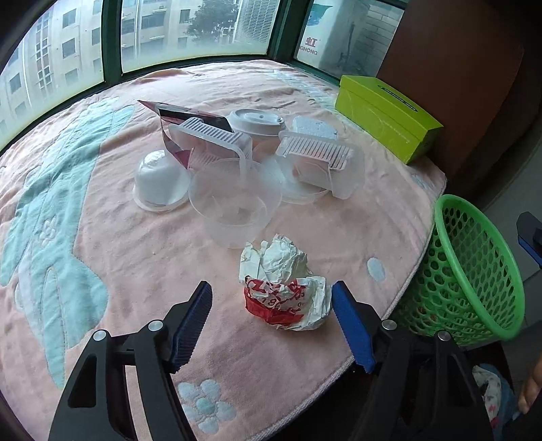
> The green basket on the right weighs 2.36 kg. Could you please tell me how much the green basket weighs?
The green basket weighs 2.36 kg.
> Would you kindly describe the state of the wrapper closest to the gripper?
It is crumpled up.
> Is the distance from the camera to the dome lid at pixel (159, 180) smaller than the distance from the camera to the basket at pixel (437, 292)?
Yes
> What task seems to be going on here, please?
The gripper seems to be clearing used items and litter off the table.
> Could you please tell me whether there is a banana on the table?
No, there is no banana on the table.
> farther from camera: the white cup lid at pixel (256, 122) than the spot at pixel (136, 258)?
Yes
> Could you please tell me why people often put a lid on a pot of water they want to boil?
A lid keeps the heat in, so the water boils faster.
